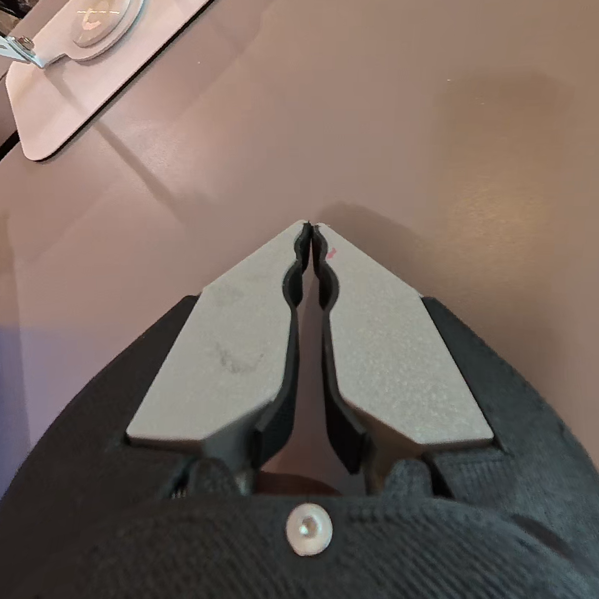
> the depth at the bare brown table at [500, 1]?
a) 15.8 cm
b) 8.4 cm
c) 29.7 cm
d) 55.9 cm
a
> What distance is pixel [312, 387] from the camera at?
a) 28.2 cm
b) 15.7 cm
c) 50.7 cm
b
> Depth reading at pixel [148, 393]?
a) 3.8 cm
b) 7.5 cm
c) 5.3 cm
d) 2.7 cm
b
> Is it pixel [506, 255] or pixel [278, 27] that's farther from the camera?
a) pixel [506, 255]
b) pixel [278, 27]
b
